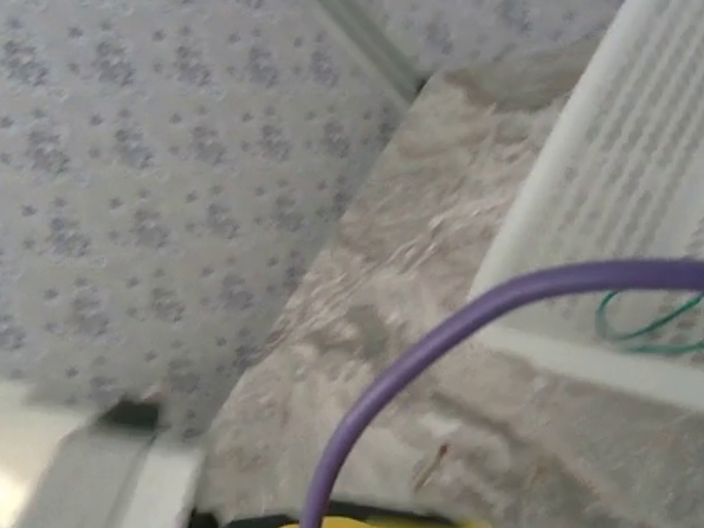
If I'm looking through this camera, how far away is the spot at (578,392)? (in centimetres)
It's roughly 42.0 cm from the lens.
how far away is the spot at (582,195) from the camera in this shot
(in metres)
Approximately 0.409 m.
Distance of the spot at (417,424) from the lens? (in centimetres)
Somewhere near 49.6 cm.
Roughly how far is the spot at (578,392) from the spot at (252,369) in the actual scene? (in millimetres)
My estimate is 384 mm.
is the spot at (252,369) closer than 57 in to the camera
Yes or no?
yes
